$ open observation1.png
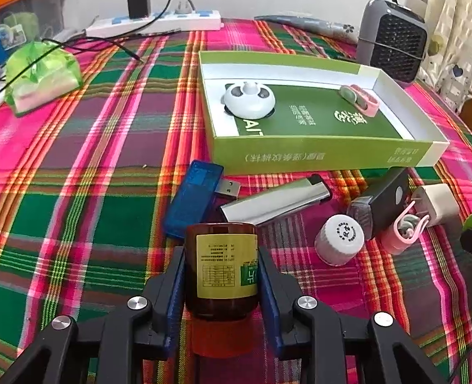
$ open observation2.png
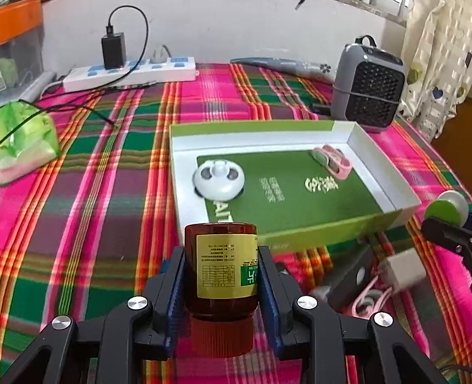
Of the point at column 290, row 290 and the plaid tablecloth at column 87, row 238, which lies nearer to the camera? the point at column 290, row 290
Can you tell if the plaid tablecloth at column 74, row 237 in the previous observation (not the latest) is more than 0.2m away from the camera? nope
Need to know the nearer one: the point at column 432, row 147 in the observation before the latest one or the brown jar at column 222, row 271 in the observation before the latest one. the brown jar at column 222, row 271 in the observation before the latest one
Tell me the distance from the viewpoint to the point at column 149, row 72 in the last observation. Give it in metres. 0.396m
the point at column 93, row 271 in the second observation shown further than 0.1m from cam yep
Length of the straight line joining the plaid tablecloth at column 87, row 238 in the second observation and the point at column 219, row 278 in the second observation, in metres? 0.156m
